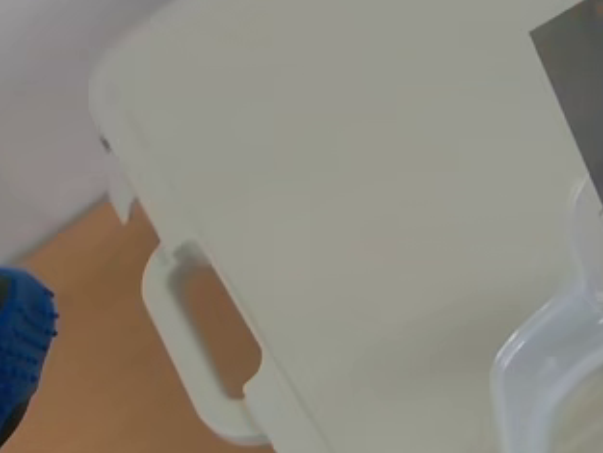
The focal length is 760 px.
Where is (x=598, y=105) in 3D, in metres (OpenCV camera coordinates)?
(0.098, -0.040, 0.256)

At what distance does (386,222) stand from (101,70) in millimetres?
275

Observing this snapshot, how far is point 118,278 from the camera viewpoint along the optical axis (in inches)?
29.04

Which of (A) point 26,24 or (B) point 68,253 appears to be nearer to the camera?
(A) point 26,24

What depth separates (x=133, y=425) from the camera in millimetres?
631

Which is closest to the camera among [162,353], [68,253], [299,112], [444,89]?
[444,89]

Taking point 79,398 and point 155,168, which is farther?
point 79,398

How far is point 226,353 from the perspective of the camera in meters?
0.398

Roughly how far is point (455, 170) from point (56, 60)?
18.01 inches

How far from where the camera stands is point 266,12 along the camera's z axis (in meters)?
0.524

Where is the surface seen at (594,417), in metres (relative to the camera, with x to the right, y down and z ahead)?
(0.116, 0.076, 0.298)

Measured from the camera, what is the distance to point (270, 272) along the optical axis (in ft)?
1.297

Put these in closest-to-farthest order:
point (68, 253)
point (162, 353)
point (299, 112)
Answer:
1. point (299, 112)
2. point (162, 353)
3. point (68, 253)

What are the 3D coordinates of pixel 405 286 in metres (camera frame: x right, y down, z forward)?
(0.049, 0.029, 0.364)

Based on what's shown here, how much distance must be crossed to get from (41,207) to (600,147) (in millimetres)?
654

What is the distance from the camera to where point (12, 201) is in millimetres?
774

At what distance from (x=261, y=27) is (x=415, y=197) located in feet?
0.629

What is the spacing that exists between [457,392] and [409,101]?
0.179 m

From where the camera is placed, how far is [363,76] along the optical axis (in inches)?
17.99

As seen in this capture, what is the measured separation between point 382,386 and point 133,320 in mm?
410

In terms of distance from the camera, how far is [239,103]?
0.482m

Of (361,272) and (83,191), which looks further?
(83,191)

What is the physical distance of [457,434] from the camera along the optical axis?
12.28 inches
